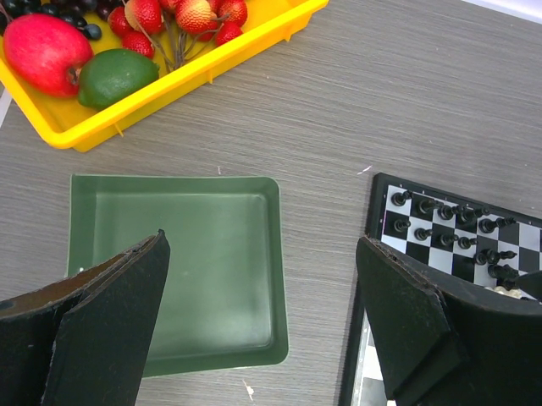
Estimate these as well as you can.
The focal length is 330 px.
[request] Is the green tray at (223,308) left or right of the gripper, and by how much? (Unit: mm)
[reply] 49 millimeters to the left
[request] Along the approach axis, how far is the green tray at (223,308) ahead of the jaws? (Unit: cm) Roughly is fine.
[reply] Approx. 6 centimeters
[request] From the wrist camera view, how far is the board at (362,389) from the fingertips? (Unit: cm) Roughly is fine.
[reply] Approx. 29 centimeters
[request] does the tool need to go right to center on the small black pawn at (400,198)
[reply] Yep
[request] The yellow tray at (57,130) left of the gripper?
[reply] Yep
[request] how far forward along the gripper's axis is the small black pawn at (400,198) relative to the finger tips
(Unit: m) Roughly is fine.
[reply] Approx. 0.18 meters
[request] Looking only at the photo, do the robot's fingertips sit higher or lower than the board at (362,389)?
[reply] Higher
